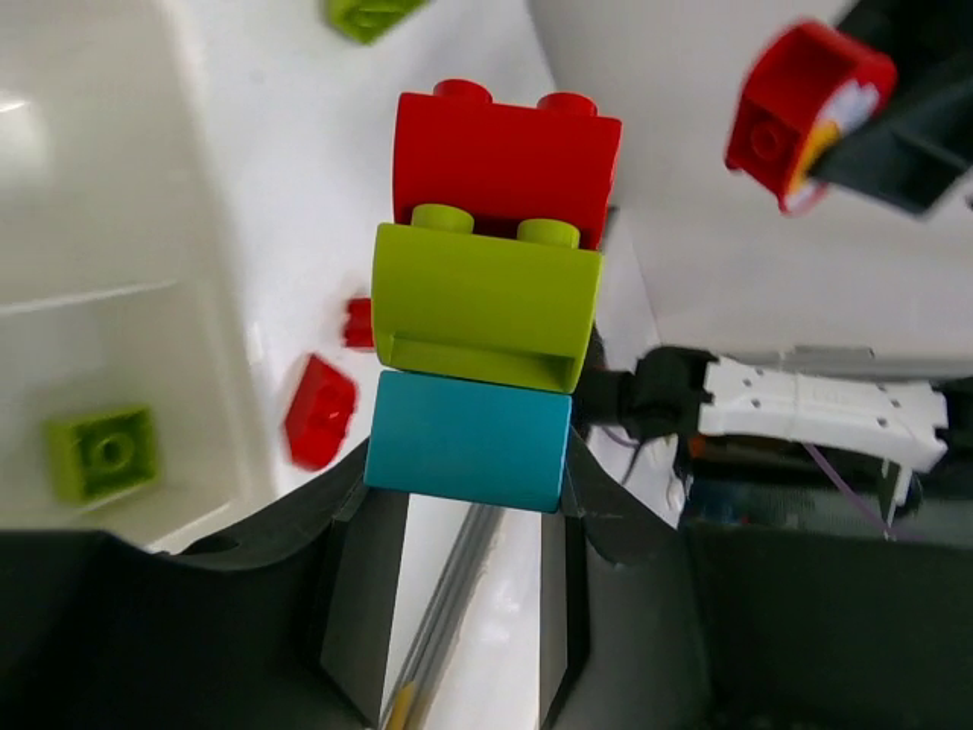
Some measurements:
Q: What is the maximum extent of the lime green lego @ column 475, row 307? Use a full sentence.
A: Measured along its longest side, the lime green lego @ column 475, row 307 is about 32 mm.
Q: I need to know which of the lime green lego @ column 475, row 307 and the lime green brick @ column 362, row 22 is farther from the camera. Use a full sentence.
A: Between the lime green lego @ column 475, row 307 and the lime green brick @ column 362, row 22, the more distant from the lens is the lime green brick.
